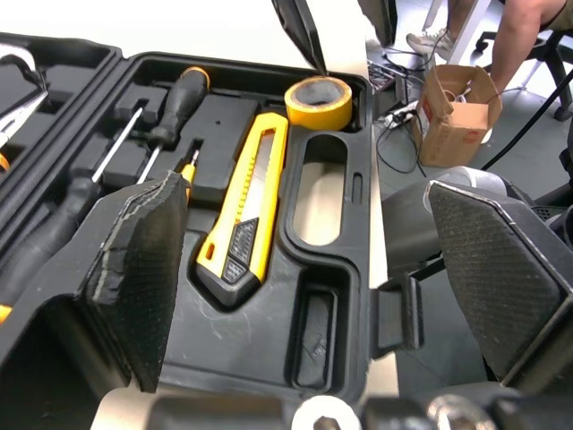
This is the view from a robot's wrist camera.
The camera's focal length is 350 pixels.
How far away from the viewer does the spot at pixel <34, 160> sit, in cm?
It's about 20.0 cm away.
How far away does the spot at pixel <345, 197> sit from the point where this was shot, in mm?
The depth is 192 mm.
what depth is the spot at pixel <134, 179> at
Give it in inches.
Looks like 7.9 in.
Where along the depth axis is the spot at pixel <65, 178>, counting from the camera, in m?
The depth is 0.202 m.
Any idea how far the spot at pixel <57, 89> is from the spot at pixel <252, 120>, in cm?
About 13.9 cm, straight-line.
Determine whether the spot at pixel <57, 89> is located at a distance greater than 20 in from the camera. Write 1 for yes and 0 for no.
0
